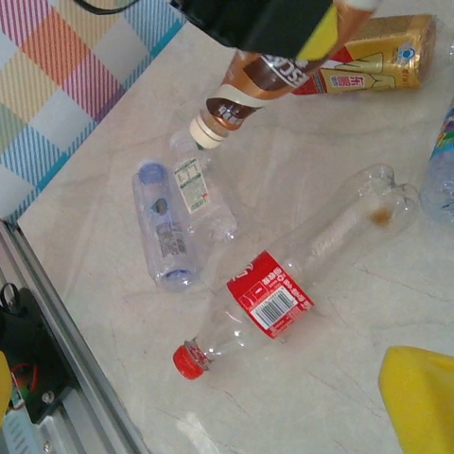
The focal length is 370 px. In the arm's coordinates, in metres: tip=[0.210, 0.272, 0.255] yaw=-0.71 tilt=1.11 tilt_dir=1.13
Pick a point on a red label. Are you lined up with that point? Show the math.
Red label: at (264, 290)
Going straight down, the gripper lands at: (352, 435)
Gap right in the picture ≈ -0.034 m
Gap up in the picture ≈ 0.098 m
Picture right, in the arm's axes = (cos(yaw), sin(yaw)) = (cos(-0.71), sin(-0.71)) = (0.758, -0.652)
Picture up, in the arm's axes = (-sin(yaw), cos(yaw)) = (0.652, 0.758)
Move = gap right * picture right + gap up * picture up = -0.034 * (0.758, -0.652) + 0.098 * (0.652, 0.758) = (0.038, 0.096) m
New position = tip + move = (0.210, 0.272) + (0.038, 0.096) = (0.248, 0.368) m
Length of the move = sqrt(0.038^2 + 0.096^2) = 0.103 m
Lined up (within 0.02 m)? 0.103 >= 0.02, so no
